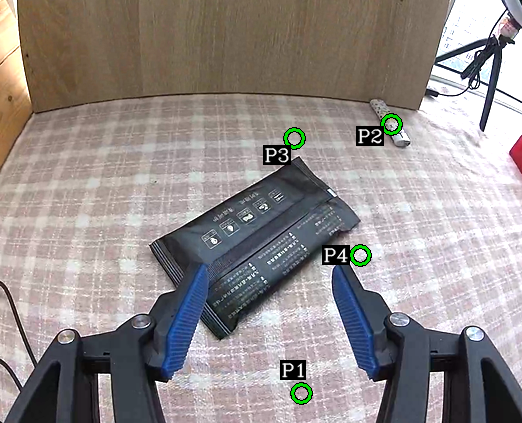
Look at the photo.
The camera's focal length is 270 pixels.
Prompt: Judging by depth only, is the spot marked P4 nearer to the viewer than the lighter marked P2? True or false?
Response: true

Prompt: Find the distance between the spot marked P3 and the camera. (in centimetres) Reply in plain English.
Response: From the look of it, the spot marked P3 is 26.2 cm from the camera.

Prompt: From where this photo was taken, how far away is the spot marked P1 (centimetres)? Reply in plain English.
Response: The spot marked P1 has a depth from the camera of 14.1 cm.

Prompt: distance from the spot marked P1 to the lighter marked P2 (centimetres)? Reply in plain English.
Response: The straight-line distance between the spot marked P1 and the lighter marked P2 is 29.2 cm.

